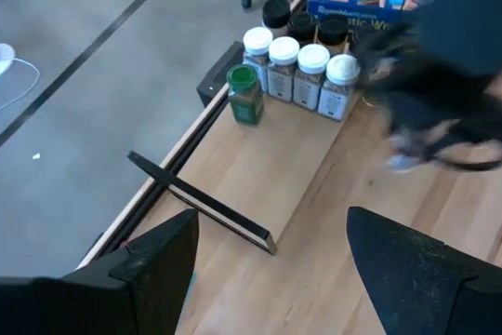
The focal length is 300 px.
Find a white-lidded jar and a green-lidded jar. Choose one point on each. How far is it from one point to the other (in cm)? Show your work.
White-lidded jar: at (343, 69), depth: about 41.0 cm
Green-lidded jar: at (245, 94), depth: about 43.6 cm
Gap across the image: about 13.6 cm
Depth gap = 43.6 - 41.0 = 2.6 cm
Distance = sqrt(gap across the image^2 + depth gap^2) = sqrt(13.6^2 + 2.6^2) = 13.8 cm
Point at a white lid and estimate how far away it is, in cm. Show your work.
Pixel: (257, 37)
Edges: (244, 41), (271, 41)
Span in the image = 271 - 244 = 27 px
True span: about 4.2 cm
Distance from the camera = focal length * true span / span in the image = 300 * 4.2 / 27 = 46.7 cm
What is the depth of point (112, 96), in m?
1.68
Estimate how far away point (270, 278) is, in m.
0.46
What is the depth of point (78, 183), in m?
1.50
